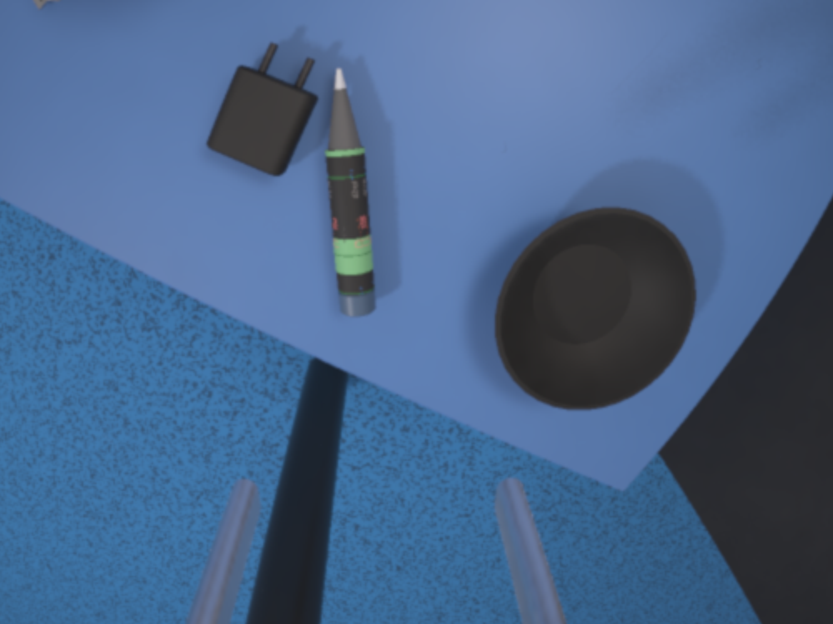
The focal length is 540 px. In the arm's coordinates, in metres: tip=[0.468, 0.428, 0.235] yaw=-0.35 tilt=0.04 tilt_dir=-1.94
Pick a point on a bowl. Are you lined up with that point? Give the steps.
Bowl: pixel (595, 308)
Going straight down, the gripper lands at: (380, 295)
Gap right in the image ≈ 0.119 m
Gap up in the image ≈ -0.007 m
Image right, in the arm's axes = (cos(yaw), sin(yaw)) = (cos(-0.35), sin(-0.35)) = (0.939, -0.343)
Image up, in the arm's axes = (-sin(yaw), cos(yaw)) = (0.343, 0.939)
Move = gap right · image right + gap up · image up = 0.119 · (0.939, -0.343) + (-0.007) · (0.343, 0.939) = (0.109, -0.047) m
Goal = tip + move = (0.468, 0.428) + (0.109, -0.047) = (0.577, 0.381) m
Length of the move = √(0.109² + (-0.047)²) = 0.119 m
Lined up (within 0.02 m)? 0.119 ≥ 0.02, so no
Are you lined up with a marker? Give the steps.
Marker: pixel (349, 208)
Going straight down, the gripper lands at: (380, 295)
Gap right in the image ≈ -0.014 m
Gap up in the image ≈ 0.050 m
Image right, in the arm's axes = (cos(yaw), sin(yaw)) = (cos(-0.35), sin(-0.35)) = (0.939, -0.343)
Image up, in the arm's axes = (-sin(yaw), cos(yaw)) = (0.343, 0.939)
Move = gap right · image right + gap up · image up = -0.014 · (0.939, -0.343) + 0.050 · (0.343, 0.939) = (0.004, 0.052) m
Goal = tip + move = (0.468, 0.428) + (0.004, 0.052) = (0.472, 0.480) m
Length of the move = √(0.004² + 0.052²) = 0.052 m
Lined up (within 0.02 m)? 0.052 ≥ 0.02, so no
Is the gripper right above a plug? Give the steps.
Plug: pixel (262, 117)
Going straight down, the gripper lands at: (380, 295)
Gap right in the image ≈ -0.053 m
Gap up in the image ≈ 0.095 m
Image right, in the arm's axes = (cos(yaw), sin(yaw)) = (cos(-0.35), sin(-0.35)) = (0.939, -0.343)
Image up, in the arm's axes = (-sin(yaw), cos(yaw)) = (0.343, 0.939)
Move = gap right · image right + gap up · image up = -0.053 · (0.939, -0.343) + 0.095 · (0.343, 0.939) = (-0.017, 0.107) m
Goal = tip + move = (0.468, 0.428) + (-0.017, 0.107) = (0.451, 0.535) m
Length of the move = √((-0.017)² + 0.107²) = 0.108 m
Lined up (within 0.02 m)? 0.108 ≥ 0.02, so no
